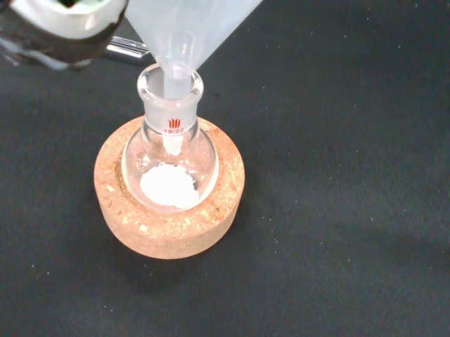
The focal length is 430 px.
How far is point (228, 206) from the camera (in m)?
0.221
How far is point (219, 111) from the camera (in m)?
0.291
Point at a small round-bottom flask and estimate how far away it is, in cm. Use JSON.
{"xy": [169, 157], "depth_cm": 20.4}
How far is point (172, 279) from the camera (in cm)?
22.7
